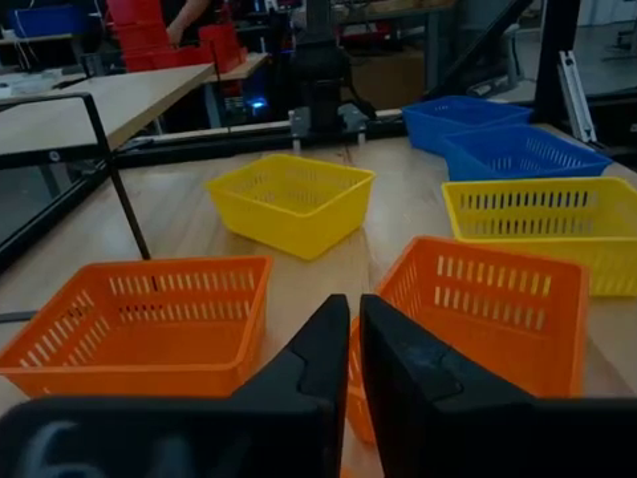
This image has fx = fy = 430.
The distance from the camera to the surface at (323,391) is 6.1 cm.
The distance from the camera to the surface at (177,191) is 61.1 cm.
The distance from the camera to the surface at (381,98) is 247.8 cm.
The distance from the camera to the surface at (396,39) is 267.8 cm.
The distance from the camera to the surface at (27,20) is 266.8 cm.
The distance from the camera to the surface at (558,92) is 68.4 cm.
